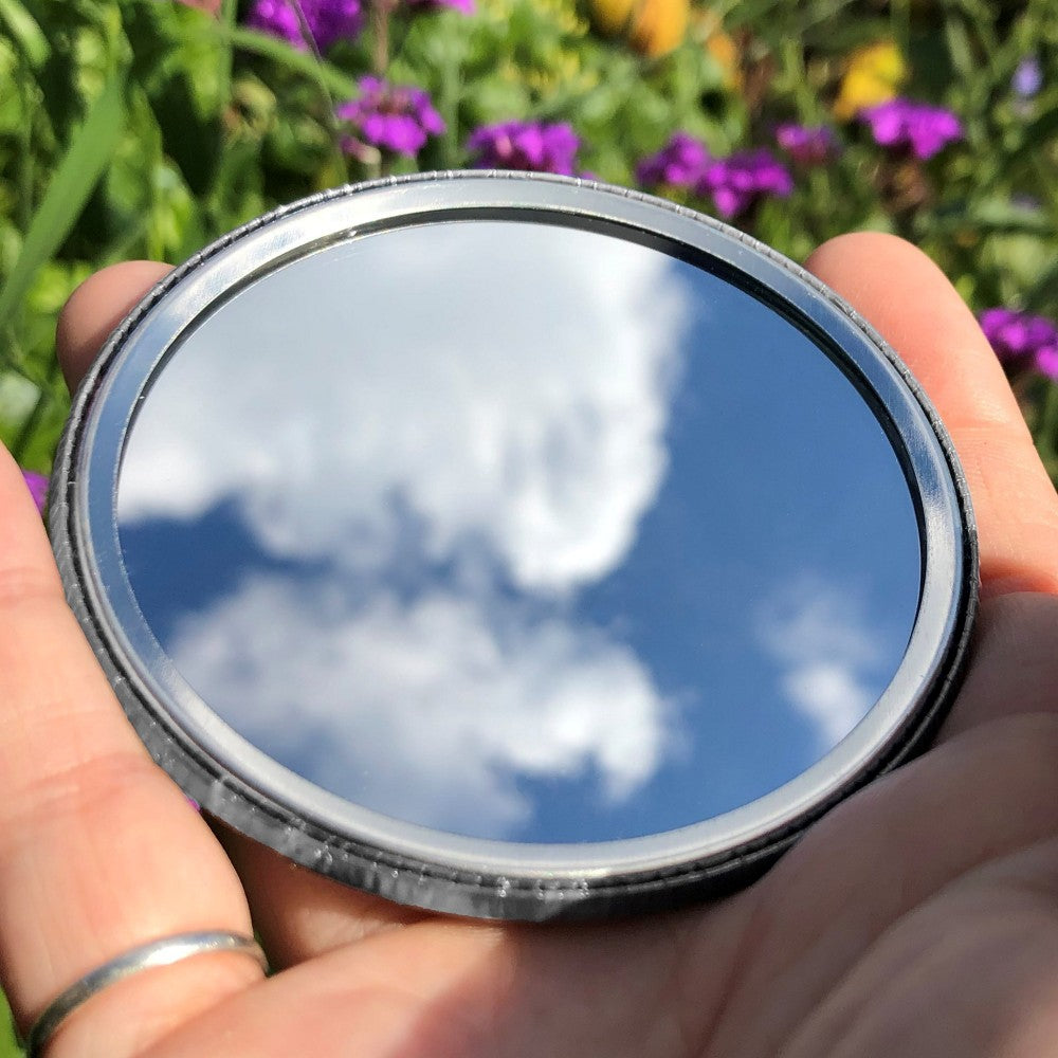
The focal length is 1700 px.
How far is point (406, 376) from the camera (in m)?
0.153
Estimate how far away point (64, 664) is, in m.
0.131
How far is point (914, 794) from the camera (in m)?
0.123
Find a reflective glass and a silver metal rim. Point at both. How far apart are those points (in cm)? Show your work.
Reflective glass: at (517, 531), depth ≈ 14.6 cm
Silver metal rim: at (420, 845), depth ≈ 13.1 cm
Difference across the image ≈ 2.5 cm
Depth difference = 14.6 - 13.1 = 1.5 cm
Total distance = √(difference across the image² + depth difference²) = √(2.5² + 1.5²) = 2.9 cm
